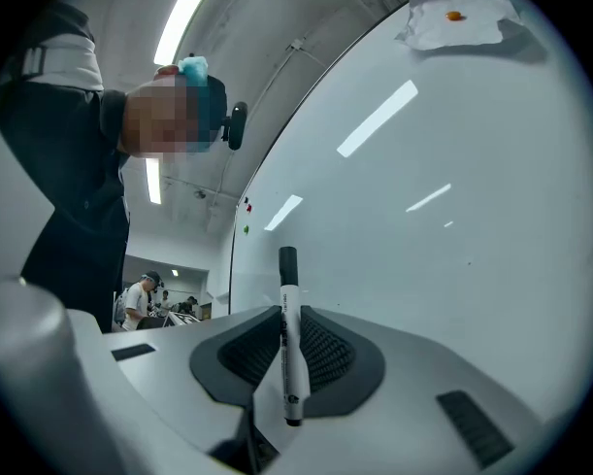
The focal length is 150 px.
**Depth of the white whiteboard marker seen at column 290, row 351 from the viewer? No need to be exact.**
10 cm

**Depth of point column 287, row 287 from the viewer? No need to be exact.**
11 cm

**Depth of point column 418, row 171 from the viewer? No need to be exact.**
13 cm

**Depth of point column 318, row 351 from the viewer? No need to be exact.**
8 cm

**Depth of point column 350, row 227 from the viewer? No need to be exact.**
19 cm

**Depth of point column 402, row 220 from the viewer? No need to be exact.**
14 cm

